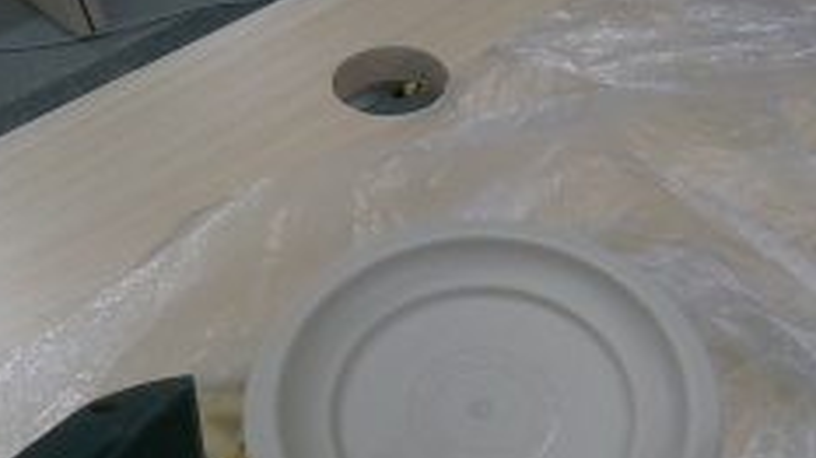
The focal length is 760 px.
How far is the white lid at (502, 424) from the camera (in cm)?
12.2
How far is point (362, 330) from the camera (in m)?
0.137
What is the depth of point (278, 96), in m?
0.312
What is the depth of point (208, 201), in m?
0.276
